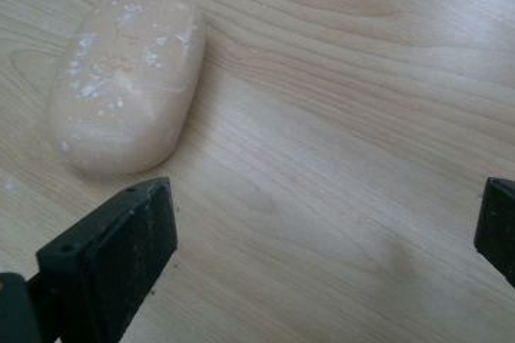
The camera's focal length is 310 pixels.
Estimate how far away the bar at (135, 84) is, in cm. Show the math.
True size ≈ 5.4 cm
Edges: (61, 60), (190, 103)
Size in the image = sqrt((190 - 61)^2 + (103 - 60)^2) = 136 px
Distance from the camera = focal length * true size / size in the image = 310 * 5.4 / 136 = 12.3 cm
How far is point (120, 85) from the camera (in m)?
0.117
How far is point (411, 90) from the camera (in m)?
0.151
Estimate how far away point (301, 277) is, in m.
0.119
